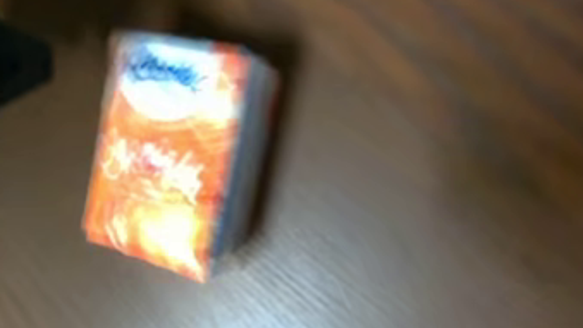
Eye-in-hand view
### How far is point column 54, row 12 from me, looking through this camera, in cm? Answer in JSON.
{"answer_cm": 23.1}

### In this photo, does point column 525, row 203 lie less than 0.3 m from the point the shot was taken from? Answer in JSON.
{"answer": true}

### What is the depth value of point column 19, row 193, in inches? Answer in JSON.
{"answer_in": 9.3}

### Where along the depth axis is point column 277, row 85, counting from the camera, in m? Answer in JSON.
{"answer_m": 0.196}

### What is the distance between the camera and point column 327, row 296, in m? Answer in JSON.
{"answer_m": 0.189}

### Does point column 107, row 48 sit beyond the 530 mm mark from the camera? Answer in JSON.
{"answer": false}

